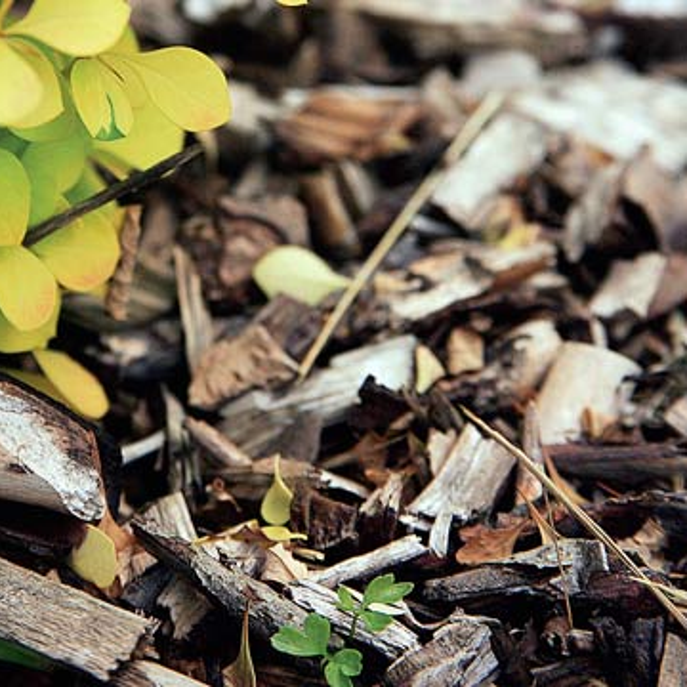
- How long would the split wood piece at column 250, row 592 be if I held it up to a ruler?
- ~0.048 m.
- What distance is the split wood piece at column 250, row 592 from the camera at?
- ~0.284 m.
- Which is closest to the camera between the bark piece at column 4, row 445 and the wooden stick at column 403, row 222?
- The bark piece.
